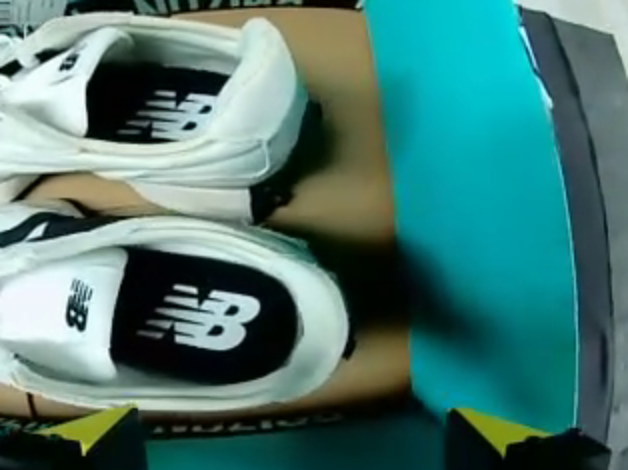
After a pan to centre the white logo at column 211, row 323 that stops halfway, on which side of centre does the white logo remain, left or right?
A) right
B) left
Answer: B
Pushing the white logo from its left side in the image, would it travel toward the edge or the middle of the photo?
A) the edge
B) the middle
Answer: B
